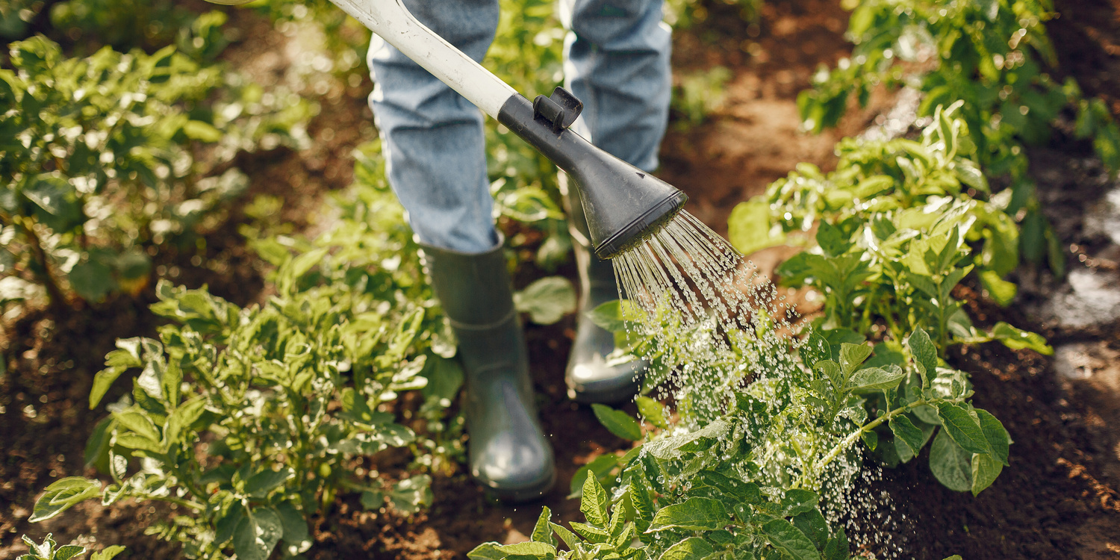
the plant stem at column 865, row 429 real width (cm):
0.6
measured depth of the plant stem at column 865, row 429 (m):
0.801
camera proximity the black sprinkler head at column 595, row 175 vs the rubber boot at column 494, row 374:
black sprinkler head
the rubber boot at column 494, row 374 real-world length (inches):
13.3
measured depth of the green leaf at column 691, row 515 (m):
0.746
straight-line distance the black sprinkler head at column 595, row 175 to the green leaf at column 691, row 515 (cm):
32.5
